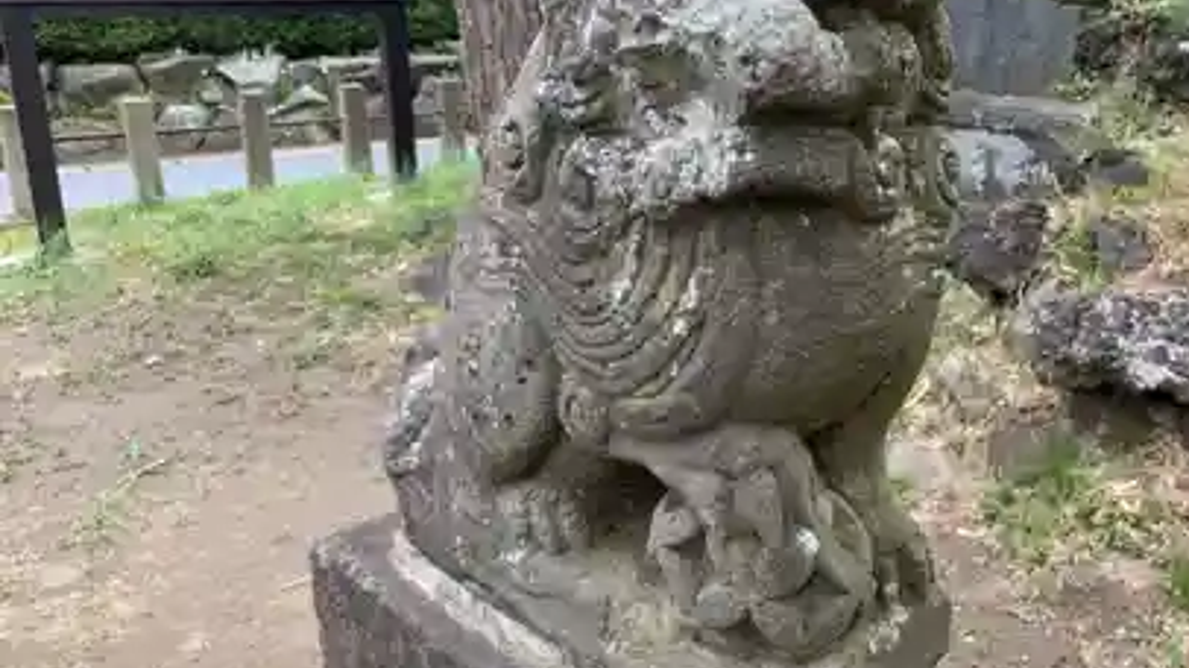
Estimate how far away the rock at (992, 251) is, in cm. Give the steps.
Edges: (999, 199), (999, 306)
Physical size ≈ 28.6 cm
Apparent size = 306 − 199 = 107 px
Focal length ≈ 1280 px
Depth = focal length × physical size / apparent size = 1280 × 28.6 / 107 = 342.1 cm
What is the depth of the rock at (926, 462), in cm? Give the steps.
Edges: (888, 468), (955, 468)
Physical size ≈ 16.1 cm
Apparent size = 955 − 888 = 67 px
Depth = focal length × physical size / apparent size = 1280 × 16.1 / 67 = 307.6 cm
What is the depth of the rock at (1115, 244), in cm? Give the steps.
Edges: (1088, 244), (1154, 244)
Physical size ≈ 16.9 cm
Apparent size = 1154 − 1088 = 66 px
Depth = focal length × physical size / apparent size = 1280 × 16.9 / 66 = 327.8 cm
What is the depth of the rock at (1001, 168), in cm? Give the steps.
Edges: (954, 164), (1049, 164)
Physical size ≈ 27.3 cm
Apparent size = 1049 − 954 = 95 px
Depth = focal length × physical size / apparent size = 1280 × 27.3 / 95 = 367.8 cm
